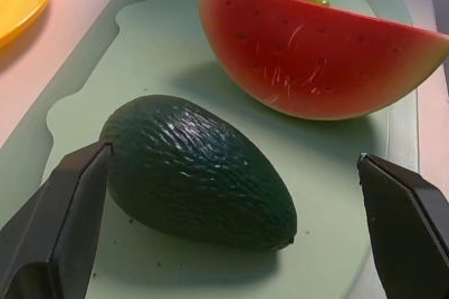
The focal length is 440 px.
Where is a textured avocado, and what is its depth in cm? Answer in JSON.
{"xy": [197, 171], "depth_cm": 16.0}
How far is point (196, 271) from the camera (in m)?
0.187
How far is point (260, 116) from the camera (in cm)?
24.8
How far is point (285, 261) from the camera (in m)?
0.190
